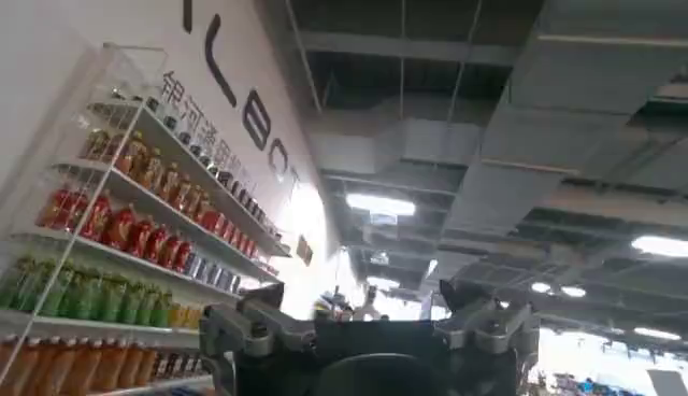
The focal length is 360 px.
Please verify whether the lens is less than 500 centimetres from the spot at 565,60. yes
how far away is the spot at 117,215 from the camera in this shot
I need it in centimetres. 164.7 centimetres
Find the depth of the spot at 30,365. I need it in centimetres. 130.3 centimetres
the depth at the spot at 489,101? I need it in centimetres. 485.1 centimetres
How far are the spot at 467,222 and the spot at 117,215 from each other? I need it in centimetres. 587.7 centimetres
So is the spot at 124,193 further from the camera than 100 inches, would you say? no
